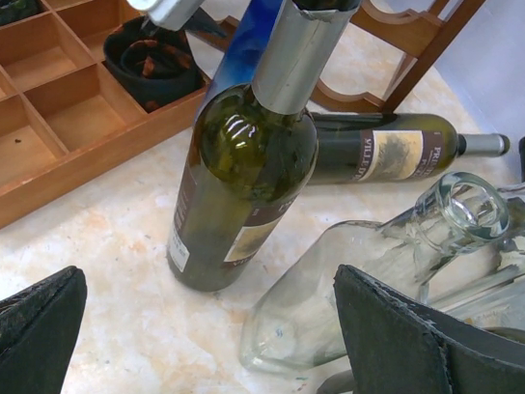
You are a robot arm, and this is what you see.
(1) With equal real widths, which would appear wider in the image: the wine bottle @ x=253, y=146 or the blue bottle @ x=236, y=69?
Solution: The wine bottle.
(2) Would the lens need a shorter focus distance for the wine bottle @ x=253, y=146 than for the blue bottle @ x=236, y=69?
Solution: Yes.
